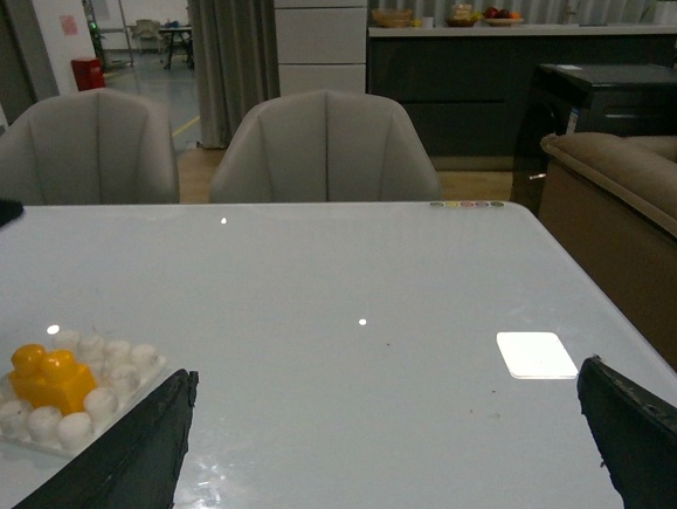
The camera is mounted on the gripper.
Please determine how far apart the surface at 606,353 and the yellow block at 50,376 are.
Roughly 56.0 cm.
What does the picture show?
A robot gripper's view over a white table with a yellow block on a white studded base, with grey chairs and a kitchen-like area behind.
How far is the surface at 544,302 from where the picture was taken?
Roughly 60.1 cm.
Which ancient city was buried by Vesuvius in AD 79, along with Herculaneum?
Pompeii
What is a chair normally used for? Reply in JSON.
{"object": "chair", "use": "sitting on"}
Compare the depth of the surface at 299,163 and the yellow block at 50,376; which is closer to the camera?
The yellow block at 50,376.
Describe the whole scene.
A glossy white table fills the foreground, with a yellow block on a white studded base at the left and a flat white square at the right. Two dark gripper fingers reach in from the bottom edge. Behind the table are two grey chairs, part of a brown sofa, and a dark counter with bowls and fruit on it.
